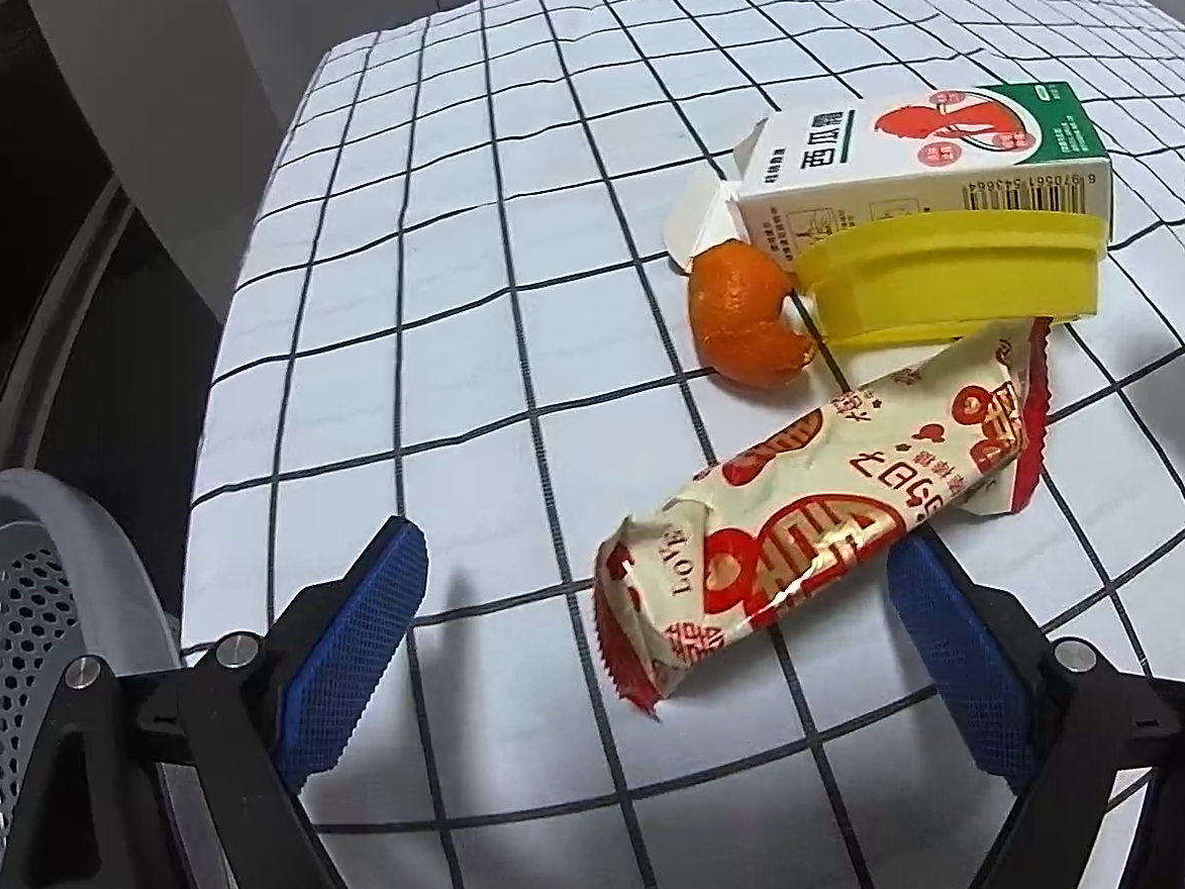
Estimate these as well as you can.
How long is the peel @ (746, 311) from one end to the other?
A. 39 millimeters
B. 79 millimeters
A.
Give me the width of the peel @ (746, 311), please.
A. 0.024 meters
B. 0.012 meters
A.
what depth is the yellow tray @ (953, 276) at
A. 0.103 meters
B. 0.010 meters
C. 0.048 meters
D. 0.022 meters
A.
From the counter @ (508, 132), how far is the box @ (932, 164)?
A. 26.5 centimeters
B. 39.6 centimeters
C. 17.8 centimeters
C.
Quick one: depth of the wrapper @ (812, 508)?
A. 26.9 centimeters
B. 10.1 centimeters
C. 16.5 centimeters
B.
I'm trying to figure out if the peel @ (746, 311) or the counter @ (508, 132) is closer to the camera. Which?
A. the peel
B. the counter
A.
